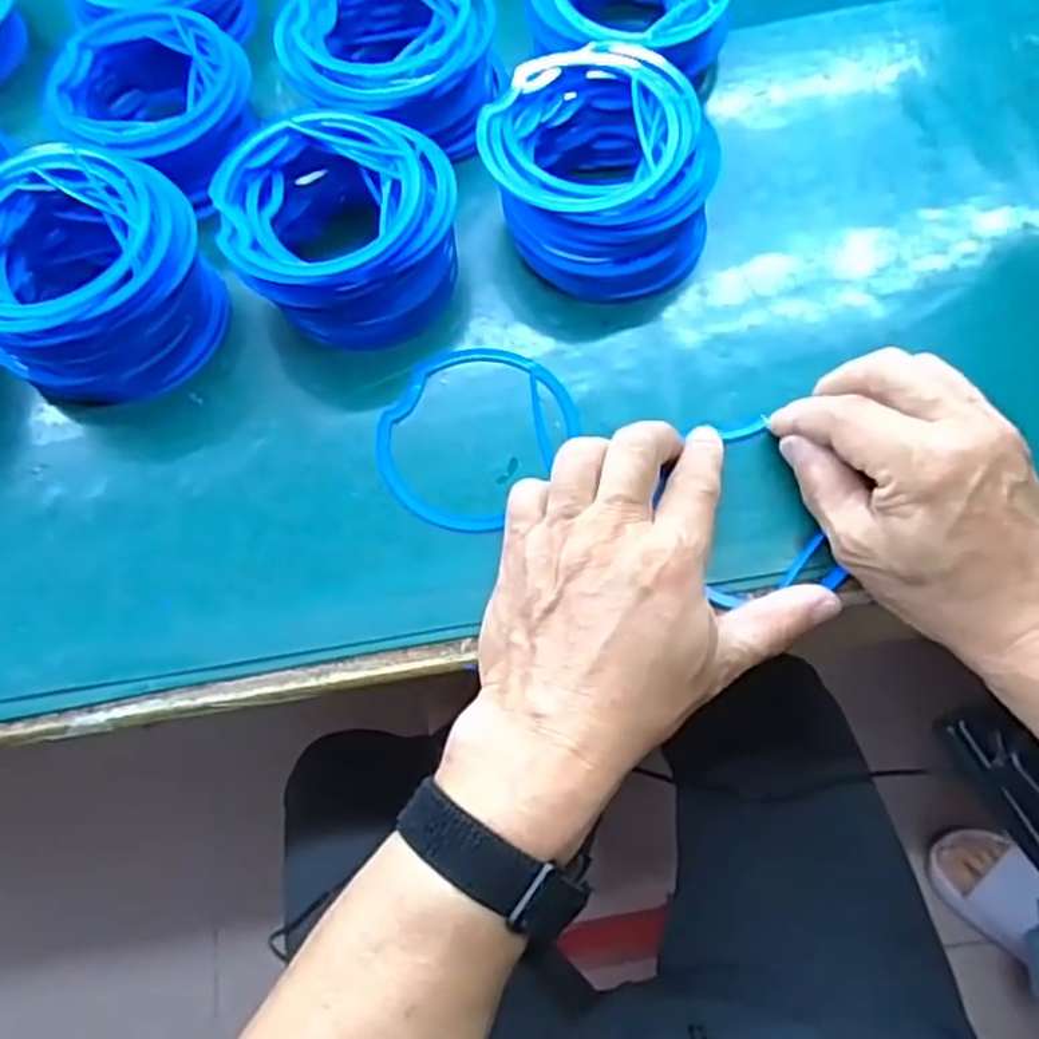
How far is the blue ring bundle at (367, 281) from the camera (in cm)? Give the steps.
Edge pixels: (211, 201), (457, 201)
Real size ≈ 12.1 cm
Apparent size = 457 - 211 = 246 px
Focal length ≈ 800 px
Depth = focal length × real size / apparent size = 800 × 12.1 / 246 = 39.3 cm
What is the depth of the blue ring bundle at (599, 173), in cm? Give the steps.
Edge pixels: (594, 44), (596, 302)
Real size ≈ 12.9 cm
Apparent size = √((596 - 594)² + (302 - 44)²) = 258 px
Depth = focal length × real size / apparent size = 800 × 12.9 / 258 = 40.0 cm
